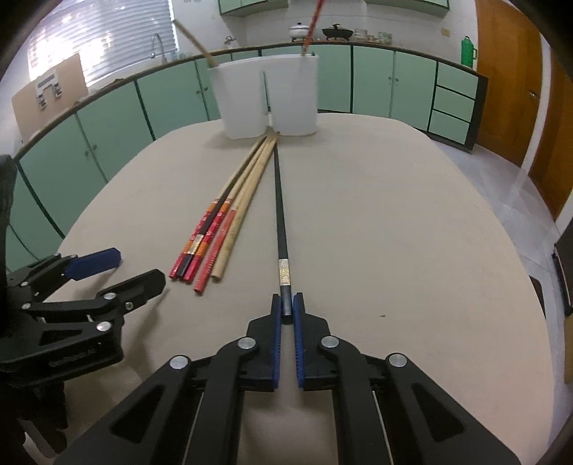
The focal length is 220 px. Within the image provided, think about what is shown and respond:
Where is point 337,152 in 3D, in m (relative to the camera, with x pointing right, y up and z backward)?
(0.063, 0.113, -0.252)

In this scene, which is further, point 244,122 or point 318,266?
point 244,122

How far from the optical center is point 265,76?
0.23 meters

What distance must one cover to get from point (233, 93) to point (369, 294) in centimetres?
29.3

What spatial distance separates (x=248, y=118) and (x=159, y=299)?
0.27 m

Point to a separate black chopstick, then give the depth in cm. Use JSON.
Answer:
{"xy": [278, 207], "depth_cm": 18.4}

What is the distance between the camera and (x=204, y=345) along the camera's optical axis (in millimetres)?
115

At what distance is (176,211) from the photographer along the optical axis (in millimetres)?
204

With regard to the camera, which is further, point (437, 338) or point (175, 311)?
point (175, 311)

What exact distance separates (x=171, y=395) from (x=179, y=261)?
12.3 cm

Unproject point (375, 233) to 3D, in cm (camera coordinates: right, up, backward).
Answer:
(6.9, 0.8, -16.2)

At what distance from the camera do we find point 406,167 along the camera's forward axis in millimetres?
224

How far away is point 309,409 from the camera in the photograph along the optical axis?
3.45 inches

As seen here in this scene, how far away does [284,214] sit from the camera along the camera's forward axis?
0.18 m

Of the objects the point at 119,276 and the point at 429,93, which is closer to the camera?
the point at 119,276

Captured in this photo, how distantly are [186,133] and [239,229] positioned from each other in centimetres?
34.9

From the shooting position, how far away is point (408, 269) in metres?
0.14

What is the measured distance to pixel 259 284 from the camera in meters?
0.14
